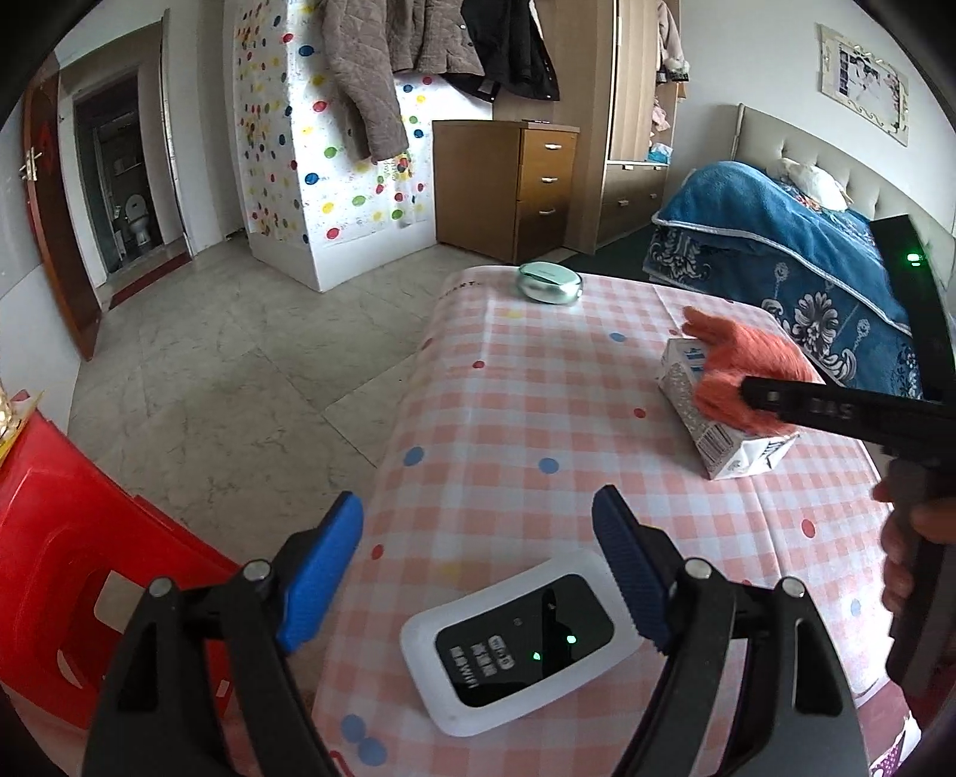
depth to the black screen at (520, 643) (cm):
12.1
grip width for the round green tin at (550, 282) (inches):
2.5
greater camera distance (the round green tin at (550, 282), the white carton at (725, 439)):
round green tin
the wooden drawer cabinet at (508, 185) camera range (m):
1.160
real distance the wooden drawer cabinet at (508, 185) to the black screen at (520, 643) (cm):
136.6
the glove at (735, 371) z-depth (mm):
183
